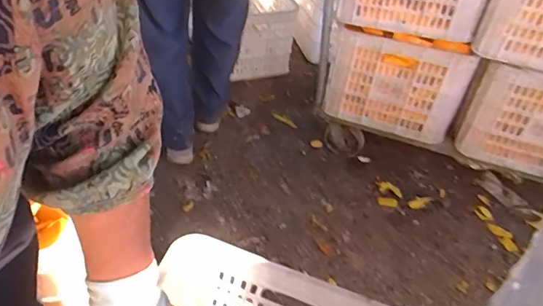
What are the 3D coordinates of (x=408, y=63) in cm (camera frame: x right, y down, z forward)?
(34.0, -23.5, 129.2)

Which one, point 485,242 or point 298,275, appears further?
point 485,242

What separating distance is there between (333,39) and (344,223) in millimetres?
521

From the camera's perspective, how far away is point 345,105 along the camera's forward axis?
1444mm

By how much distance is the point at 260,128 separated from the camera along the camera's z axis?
1714 mm

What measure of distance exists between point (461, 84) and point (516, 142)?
19.5 centimetres

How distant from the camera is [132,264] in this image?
0.371m

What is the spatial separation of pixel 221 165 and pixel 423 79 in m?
0.640

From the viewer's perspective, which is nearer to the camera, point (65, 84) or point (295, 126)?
point (65, 84)

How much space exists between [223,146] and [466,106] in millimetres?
724

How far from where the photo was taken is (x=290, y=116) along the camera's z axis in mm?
1744

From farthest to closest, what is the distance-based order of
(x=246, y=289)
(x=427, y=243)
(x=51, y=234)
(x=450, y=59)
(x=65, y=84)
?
1. (x=427, y=243)
2. (x=450, y=59)
3. (x=246, y=289)
4. (x=51, y=234)
5. (x=65, y=84)

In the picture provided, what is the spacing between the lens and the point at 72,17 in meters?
0.251

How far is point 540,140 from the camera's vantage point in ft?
4.222

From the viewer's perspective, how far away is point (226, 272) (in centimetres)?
68.5

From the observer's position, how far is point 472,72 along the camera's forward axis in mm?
1272

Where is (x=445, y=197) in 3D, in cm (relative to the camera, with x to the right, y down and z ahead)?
(49.6, 12.4, 153.7)

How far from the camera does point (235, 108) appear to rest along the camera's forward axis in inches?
69.56

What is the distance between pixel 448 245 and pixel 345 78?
0.531m

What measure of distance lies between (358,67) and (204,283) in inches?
32.83

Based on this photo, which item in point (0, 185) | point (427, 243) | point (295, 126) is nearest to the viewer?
point (0, 185)

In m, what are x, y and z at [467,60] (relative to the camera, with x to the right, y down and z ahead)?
(0.466, -0.230, 1.257)

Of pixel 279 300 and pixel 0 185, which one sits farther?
pixel 279 300
